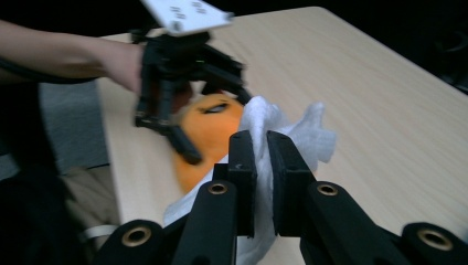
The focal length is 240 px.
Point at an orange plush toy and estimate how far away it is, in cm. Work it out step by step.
Location: (210, 119)
Edges: (183, 189), (221, 93)
Apparent span = √((221 - 183)² + (189 - 93)²) = 103 px
Real span ≈ 10.4 cm
Depth = focal length · real span / apparent span = 240 · 10.4 / 103 = 24.2 cm
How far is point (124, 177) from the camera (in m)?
0.285
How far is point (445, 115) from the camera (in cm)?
39.8
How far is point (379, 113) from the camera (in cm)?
39.1
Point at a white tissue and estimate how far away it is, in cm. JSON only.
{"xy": [264, 118], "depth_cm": 10.2}
